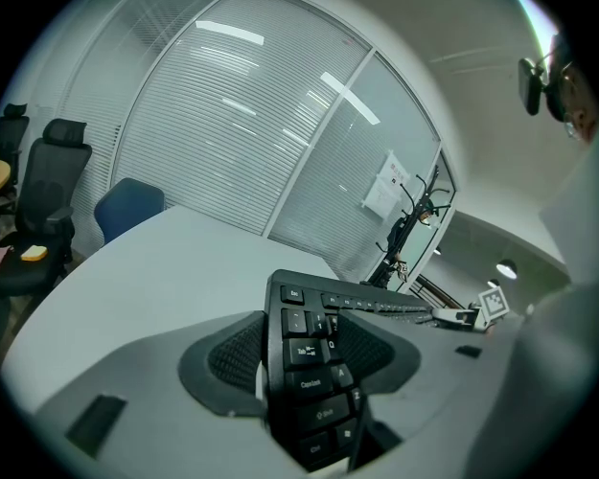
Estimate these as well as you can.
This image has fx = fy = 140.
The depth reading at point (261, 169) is 71.6 cm.
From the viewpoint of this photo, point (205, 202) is 69.9 cm away.
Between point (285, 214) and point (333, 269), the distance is 62.3 cm.
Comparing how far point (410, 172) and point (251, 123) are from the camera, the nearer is point (251, 123).
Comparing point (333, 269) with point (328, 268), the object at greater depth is point (333, 269).
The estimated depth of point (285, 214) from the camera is 86.9 cm.
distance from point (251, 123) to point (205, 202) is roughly 49.1 cm
